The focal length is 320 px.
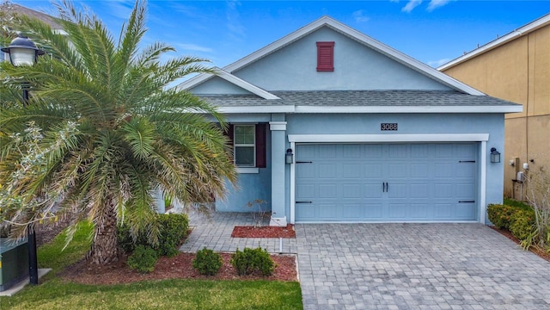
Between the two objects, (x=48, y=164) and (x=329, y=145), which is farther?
(x=329, y=145)

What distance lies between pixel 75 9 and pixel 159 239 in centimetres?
456

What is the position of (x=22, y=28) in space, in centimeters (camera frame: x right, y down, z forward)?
(-410, -205, 527)

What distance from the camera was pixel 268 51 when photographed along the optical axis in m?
10.9

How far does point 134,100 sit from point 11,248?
3.29 m

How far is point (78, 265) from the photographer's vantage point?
6461 millimetres

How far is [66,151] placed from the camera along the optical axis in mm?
5238

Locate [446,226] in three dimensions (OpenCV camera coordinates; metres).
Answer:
(4.83, 2.02, 9.12)

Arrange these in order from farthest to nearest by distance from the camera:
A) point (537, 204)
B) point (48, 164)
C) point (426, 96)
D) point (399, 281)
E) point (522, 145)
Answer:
point (522, 145)
point (426, 96)
point (537, 204)
point (399, 281)
point (48, 164)

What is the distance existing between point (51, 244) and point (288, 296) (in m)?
6.19

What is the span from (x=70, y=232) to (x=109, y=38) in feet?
10.5

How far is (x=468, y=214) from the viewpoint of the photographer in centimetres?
955

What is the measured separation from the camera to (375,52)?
36.1ft

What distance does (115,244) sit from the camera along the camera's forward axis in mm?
6355

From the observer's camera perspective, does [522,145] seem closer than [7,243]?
No

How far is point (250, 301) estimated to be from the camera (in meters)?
4.97

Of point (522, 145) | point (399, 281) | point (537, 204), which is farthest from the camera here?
point (522, 145)

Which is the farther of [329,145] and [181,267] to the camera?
[329,145]

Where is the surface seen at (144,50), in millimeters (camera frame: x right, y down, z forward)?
(-2468, -1980, 6145)

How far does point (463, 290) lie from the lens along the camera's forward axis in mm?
5430

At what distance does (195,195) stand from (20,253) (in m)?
3.26

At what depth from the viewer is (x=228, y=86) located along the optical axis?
996 cm

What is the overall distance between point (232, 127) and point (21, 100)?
5.98 m
